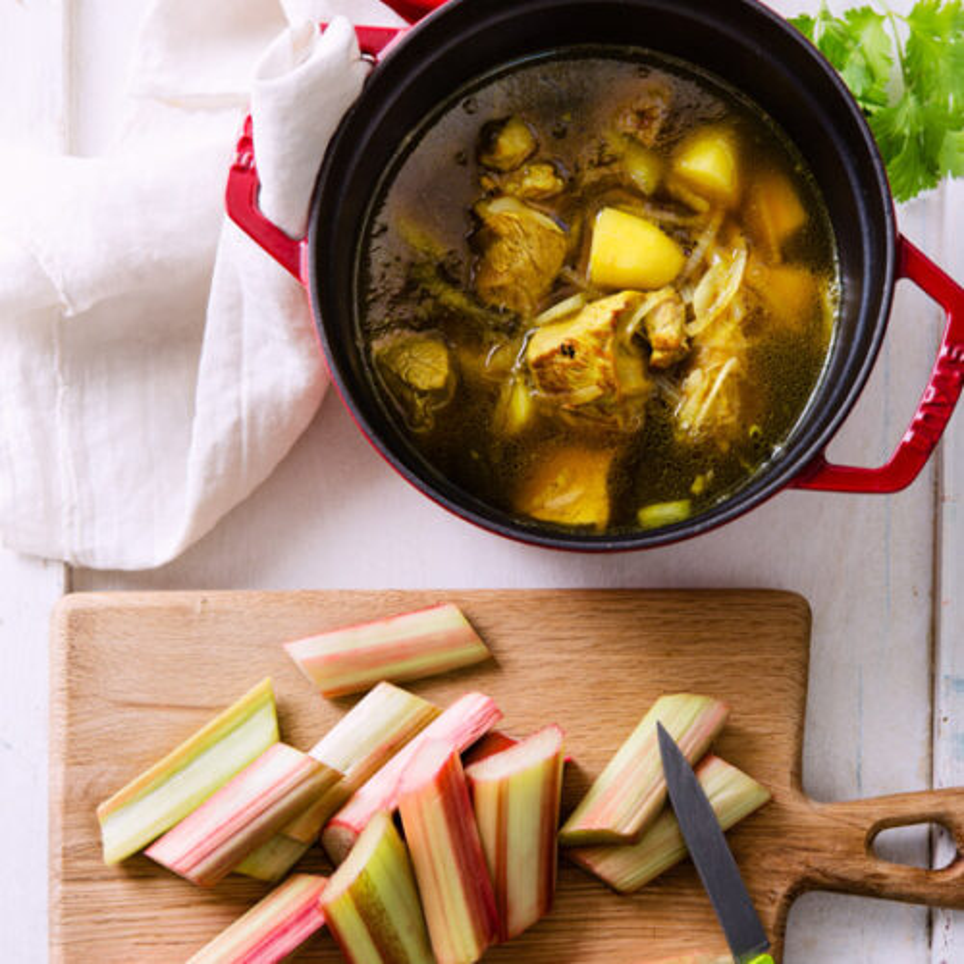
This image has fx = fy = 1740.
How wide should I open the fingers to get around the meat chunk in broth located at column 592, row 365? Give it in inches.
2

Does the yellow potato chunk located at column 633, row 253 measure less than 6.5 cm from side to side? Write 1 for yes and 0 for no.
1

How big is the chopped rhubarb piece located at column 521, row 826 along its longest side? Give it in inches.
3

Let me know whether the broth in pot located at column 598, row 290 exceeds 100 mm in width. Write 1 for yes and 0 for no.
1

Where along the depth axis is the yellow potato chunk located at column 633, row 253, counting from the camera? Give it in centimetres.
68

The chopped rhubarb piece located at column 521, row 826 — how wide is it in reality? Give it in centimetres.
3

